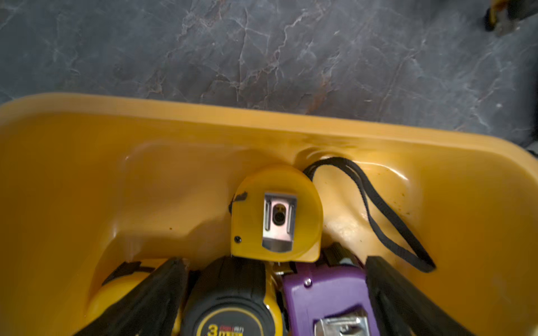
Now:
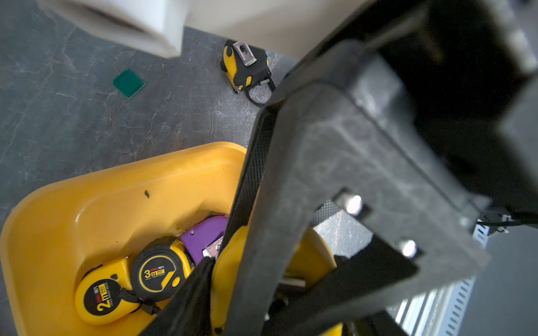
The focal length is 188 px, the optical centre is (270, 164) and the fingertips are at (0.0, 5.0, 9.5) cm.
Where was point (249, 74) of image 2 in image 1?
out of view
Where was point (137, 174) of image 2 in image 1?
[236, 132]
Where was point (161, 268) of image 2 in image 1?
[239, 330]
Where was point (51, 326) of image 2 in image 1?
out of view
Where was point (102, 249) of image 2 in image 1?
[145, 232]
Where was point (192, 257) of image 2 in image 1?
[290, 325]
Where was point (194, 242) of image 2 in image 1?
[304, 300]
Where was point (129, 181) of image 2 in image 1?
[220, 136]
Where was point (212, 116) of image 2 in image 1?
[400, 65]
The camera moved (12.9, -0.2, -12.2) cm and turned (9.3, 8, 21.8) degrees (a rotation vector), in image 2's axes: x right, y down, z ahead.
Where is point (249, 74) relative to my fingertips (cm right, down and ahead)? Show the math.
Match in image 1: out of view, so can't triangulate
Depth by eye ≈ 25.8 cm
Right of the camera ≈ -2.8 cm
Down from the camera ≈ -11.5 cm
Offset = (right, down, depth) - fingertips = (-2.8, -11.5, 25.8) - (0.0, 5.0, 9.5) = (-2.8, -16.5, 16.3) cm
Would the fingertips close on that exact spot? no
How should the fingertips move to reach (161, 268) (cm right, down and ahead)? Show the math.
Match in image 1: (239, 330)
Lens distortion: small
Without the rotation = (239, 330) rotated by (-9.3, -8, -21.8) degrees = (288, 401)
Shift in y = 401 - 268 = 133 px
Pixels from centre = 401 - 164 = 237 px
Depth = (focal length × move down - pixels from centre × move ahead) / shift = (188 × (-0.2) - 237 × (-12.2)) / 133 = (-37.6 - (-2891.4)) / 133 = 2853.8 / 133 = 21.5 cm
Right of the camera ≈ -12.4 cm
Down from the camera ≈ 11.2 cm
Offset = (right, down, depth) - fingertips = (-12.4, 11.2, 21.5) - (0.0, 5.0, 9.5) = (-12.4, 6.2, 12.0) cm
Would the fingertips close on that exact spot? no
